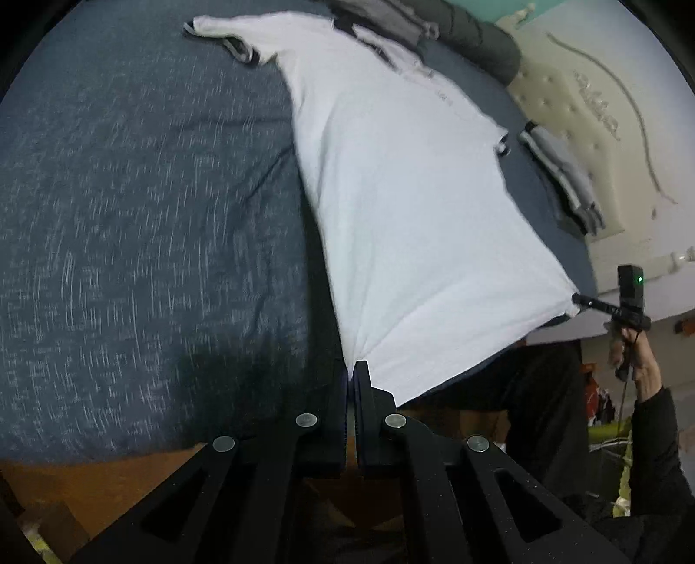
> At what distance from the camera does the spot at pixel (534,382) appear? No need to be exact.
0.40 m
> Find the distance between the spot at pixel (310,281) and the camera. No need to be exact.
0.21 m
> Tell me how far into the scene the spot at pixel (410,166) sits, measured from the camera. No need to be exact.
0.30 m
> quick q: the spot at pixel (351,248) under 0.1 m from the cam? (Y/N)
N
